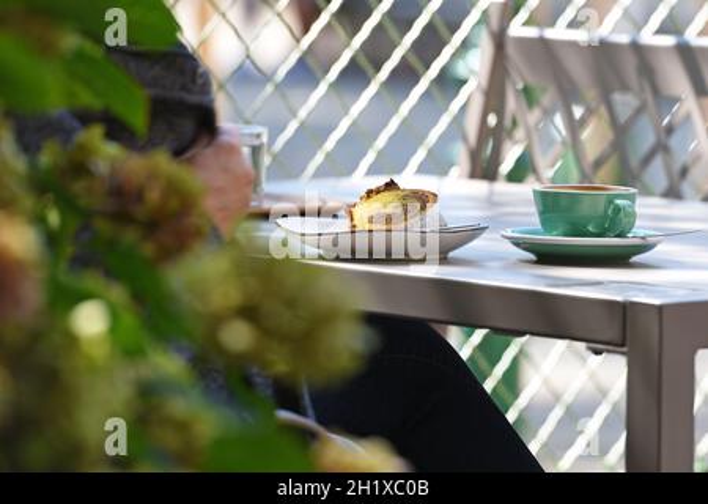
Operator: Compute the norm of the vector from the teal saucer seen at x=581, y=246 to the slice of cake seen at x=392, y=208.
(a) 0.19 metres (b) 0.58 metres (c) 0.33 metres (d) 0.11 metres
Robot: (a)
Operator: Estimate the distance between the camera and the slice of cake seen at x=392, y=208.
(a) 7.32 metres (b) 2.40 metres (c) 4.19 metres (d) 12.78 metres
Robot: (b)
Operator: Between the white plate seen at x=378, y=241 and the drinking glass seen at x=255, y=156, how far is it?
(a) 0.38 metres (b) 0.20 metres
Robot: (a)
